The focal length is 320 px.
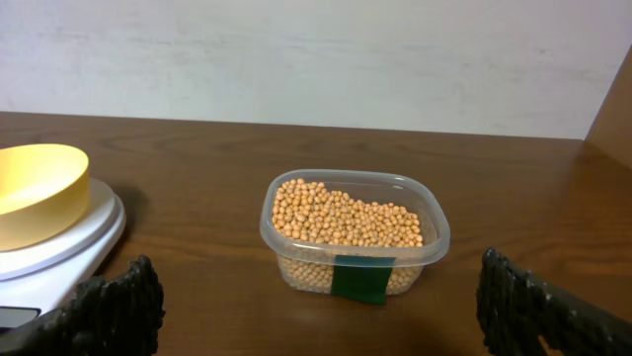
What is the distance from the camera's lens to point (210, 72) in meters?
0.565

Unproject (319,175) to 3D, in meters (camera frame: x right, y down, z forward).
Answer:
(0.007, -0.001, 0.330)

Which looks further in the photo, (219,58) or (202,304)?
(219,58)

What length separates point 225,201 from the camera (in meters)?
0.403

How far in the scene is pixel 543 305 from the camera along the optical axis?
0.070 m

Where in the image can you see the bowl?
[36, 193]

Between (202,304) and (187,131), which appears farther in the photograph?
(187,131)

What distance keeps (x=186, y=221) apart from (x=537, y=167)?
575 mm

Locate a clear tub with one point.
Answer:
[295,259]

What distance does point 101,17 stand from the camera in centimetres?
51.0

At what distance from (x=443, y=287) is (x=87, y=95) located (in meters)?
0.645

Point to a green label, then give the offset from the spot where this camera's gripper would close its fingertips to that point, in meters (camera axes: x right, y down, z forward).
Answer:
[357, 279], offset (0.038, 0.051, 0.172)

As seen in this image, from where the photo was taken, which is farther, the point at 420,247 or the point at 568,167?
the point at 568,167

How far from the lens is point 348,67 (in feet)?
1.898

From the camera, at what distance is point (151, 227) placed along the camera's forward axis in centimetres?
35.3

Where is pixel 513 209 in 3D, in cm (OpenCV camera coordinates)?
(27.5, 4.5, 43.8)

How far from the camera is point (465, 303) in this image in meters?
0.294

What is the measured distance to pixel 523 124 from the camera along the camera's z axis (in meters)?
0.661

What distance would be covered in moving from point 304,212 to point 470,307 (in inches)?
6.90

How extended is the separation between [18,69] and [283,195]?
573 millimetres
